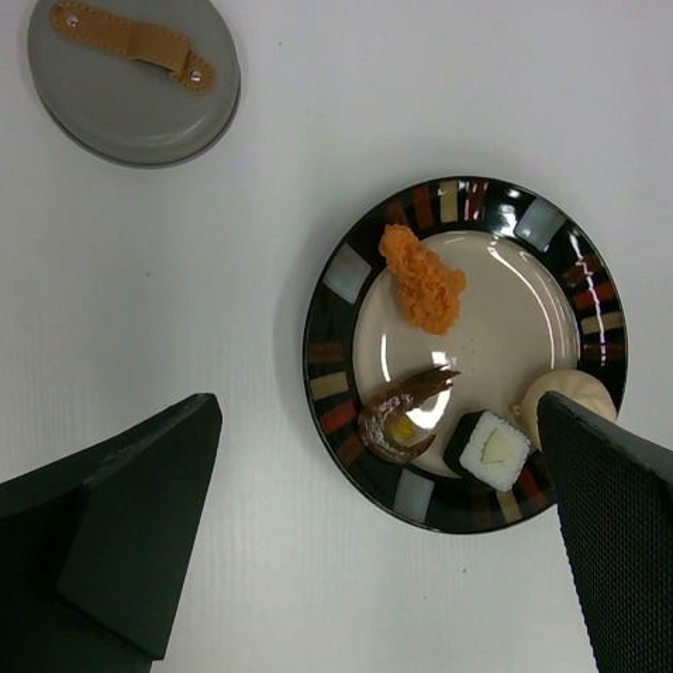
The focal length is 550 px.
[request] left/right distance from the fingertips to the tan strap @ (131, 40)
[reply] left 12.8 cm
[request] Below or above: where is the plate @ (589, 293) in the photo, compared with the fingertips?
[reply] above
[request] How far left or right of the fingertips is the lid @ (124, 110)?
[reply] left 13.4 cm
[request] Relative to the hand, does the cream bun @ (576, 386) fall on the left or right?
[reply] right
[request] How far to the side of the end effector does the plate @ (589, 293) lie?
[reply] right 14.6 cm
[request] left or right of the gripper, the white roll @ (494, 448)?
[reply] right
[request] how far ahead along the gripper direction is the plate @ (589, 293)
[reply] about 18.2 cm
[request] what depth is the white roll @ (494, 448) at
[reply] about 33.5 cm
